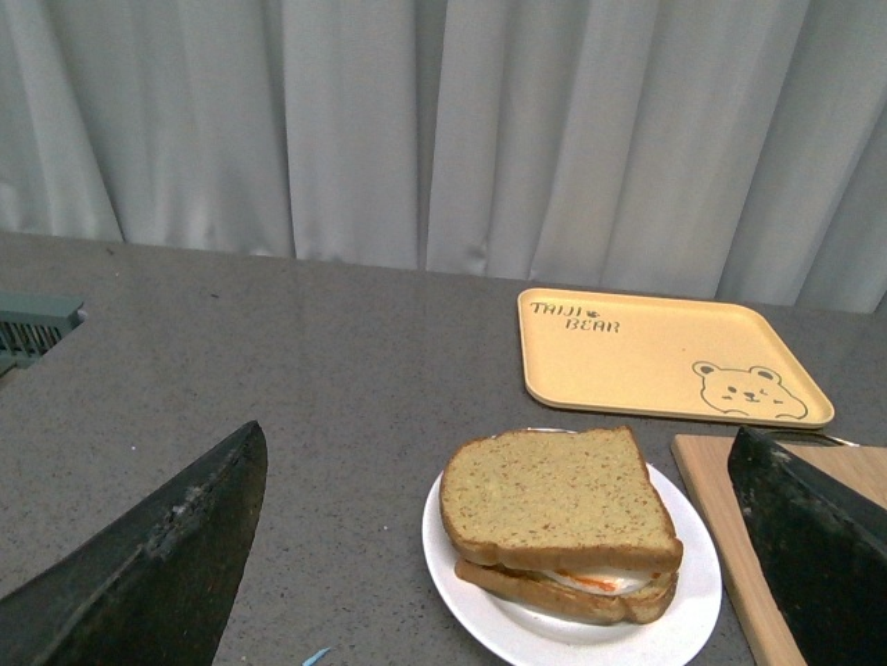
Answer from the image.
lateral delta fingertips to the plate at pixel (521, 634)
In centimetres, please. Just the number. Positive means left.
-3.8
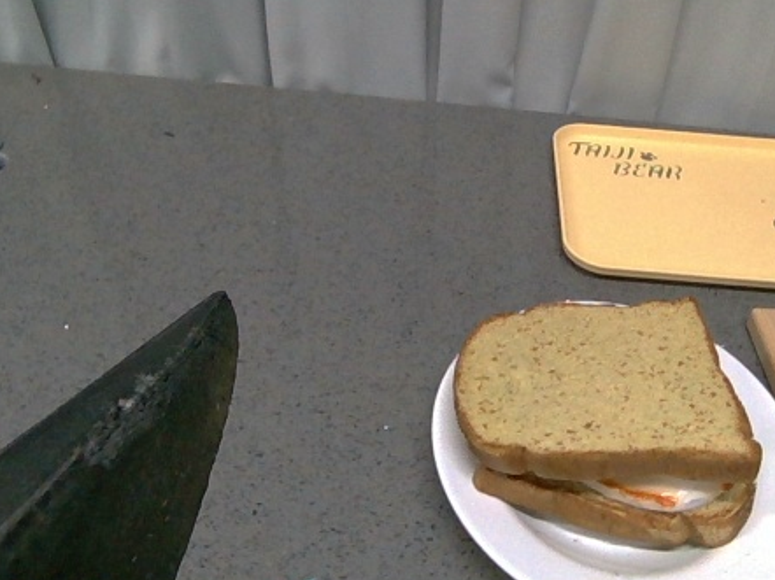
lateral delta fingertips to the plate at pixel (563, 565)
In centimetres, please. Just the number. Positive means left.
-3.9
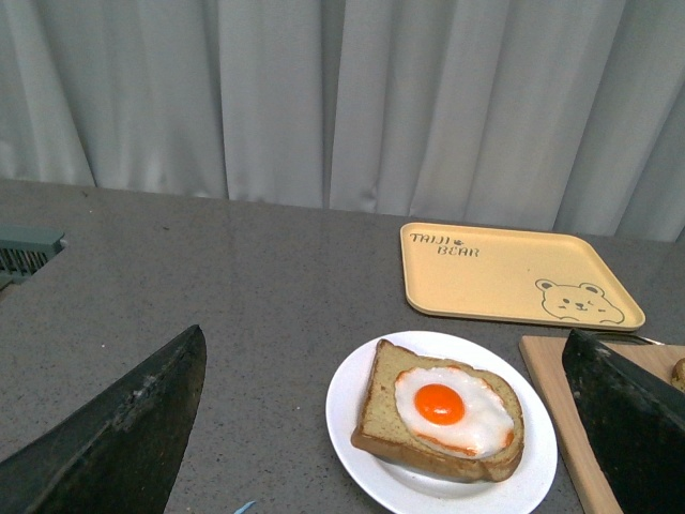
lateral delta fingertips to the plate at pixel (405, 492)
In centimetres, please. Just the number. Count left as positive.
-3.9
